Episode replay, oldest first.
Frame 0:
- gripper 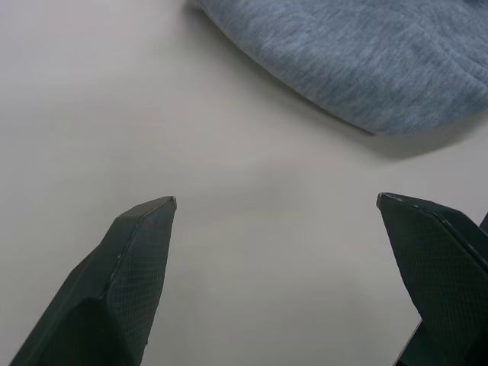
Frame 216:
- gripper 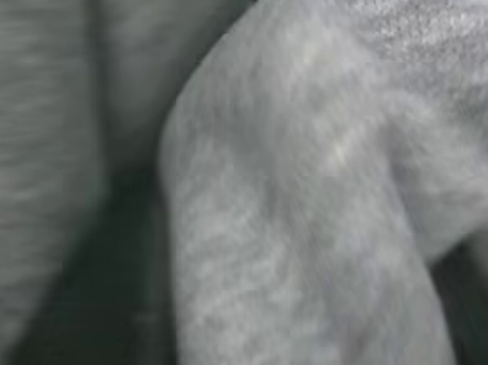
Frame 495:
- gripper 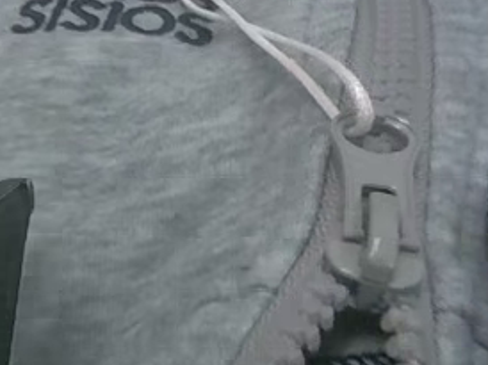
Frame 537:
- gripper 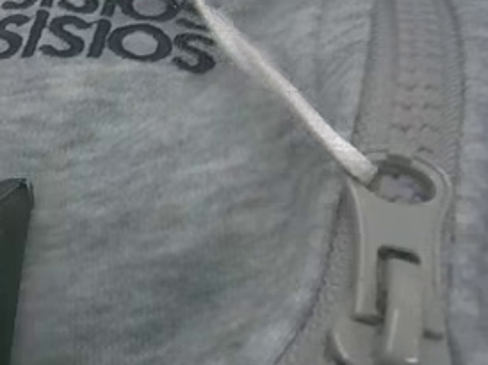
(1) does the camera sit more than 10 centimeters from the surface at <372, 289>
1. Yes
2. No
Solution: 2
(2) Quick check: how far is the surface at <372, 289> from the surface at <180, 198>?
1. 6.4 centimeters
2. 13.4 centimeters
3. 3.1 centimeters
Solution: 3
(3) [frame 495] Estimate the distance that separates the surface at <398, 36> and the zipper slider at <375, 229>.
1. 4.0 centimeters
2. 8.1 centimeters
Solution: 1
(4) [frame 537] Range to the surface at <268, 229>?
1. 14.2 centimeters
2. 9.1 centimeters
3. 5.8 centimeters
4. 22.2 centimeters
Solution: 2
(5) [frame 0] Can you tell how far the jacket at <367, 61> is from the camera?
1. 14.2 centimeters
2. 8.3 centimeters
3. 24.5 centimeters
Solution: 1
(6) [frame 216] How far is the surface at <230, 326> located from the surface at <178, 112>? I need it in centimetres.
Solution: 2.4 centimeters
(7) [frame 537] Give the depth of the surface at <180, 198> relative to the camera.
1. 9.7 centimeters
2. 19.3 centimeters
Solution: 1
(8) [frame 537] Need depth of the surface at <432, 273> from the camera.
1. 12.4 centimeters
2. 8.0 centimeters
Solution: 2
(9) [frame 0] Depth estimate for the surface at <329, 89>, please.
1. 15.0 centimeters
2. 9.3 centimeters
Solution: 1
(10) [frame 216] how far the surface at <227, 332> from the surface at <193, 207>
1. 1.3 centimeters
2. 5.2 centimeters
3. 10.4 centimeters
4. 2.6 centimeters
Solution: 1
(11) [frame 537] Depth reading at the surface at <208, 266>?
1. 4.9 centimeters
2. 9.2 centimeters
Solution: 2
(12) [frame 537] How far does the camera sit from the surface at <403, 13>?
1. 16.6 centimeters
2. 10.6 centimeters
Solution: 2
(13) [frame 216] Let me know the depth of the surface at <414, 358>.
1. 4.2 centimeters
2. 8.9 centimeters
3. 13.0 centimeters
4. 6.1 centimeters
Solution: 4
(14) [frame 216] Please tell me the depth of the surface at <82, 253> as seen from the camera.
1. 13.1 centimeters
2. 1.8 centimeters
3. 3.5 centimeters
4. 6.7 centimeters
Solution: 4
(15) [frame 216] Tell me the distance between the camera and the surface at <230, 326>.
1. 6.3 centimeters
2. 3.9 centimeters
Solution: 1
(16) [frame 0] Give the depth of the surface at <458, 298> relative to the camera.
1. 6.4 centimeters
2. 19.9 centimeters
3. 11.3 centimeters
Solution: 1
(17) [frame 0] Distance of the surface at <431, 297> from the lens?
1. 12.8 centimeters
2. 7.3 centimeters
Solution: 2
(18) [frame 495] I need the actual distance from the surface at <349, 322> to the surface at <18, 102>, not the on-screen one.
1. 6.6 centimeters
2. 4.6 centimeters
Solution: 1
